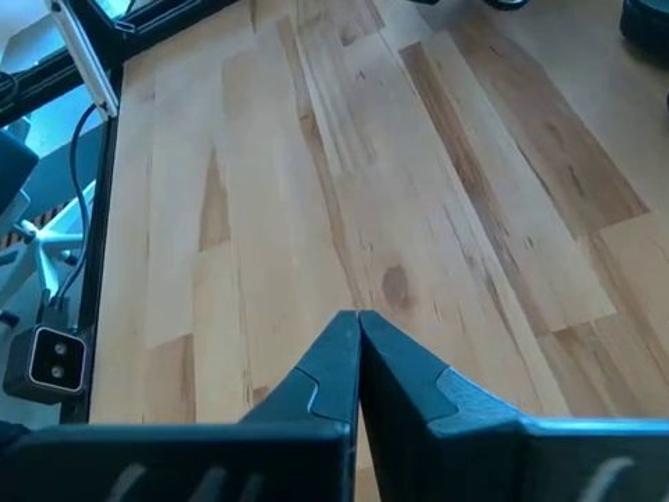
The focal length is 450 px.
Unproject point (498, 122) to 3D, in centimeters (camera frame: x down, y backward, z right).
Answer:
(-9.4, -33.3, 11.9)

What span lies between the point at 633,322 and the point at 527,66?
20.8 cm

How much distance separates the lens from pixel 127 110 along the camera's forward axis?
519 mm

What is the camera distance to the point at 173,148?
0.453 metres

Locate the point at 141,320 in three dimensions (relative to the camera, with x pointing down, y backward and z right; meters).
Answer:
(0.056, -0.358, -0.156)

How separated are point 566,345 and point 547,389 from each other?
0.027m

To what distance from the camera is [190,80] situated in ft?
1.654

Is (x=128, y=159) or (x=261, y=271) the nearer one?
(x=261, y=271)

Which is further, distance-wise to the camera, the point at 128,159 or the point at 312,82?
the point at 128,159

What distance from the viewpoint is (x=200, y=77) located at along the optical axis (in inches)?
19.63

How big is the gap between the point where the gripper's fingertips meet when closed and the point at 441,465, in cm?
5.6

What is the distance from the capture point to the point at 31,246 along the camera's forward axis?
5.292 ft

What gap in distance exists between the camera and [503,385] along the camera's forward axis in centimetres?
25.0

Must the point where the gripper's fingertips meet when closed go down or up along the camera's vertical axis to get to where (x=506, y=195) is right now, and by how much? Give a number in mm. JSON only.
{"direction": "up", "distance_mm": 55}

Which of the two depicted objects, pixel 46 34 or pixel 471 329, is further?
pixel 46 34

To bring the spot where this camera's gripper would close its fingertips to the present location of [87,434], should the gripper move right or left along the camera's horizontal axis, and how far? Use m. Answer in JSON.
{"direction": "left", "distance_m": 0.025}

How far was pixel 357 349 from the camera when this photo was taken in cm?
8.3

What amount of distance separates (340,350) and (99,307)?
362 mm

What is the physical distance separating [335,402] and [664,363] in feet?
0.779

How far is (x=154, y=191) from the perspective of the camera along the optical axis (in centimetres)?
43.0

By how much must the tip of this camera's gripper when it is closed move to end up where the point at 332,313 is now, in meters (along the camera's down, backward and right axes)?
(0.023, -0.196, -0.008)

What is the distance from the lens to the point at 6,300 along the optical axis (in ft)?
5.586

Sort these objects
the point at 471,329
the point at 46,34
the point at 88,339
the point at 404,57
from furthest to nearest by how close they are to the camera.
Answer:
the point at 46,34, the point at 404,57, the point at 88,339, the point at 471,329

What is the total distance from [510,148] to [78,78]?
1.843ft

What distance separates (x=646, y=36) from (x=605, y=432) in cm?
36.0

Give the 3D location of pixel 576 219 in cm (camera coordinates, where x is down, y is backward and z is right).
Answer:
(-1.9, -28.0, 14.7)

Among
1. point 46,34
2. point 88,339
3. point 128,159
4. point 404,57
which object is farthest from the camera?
point 46,34
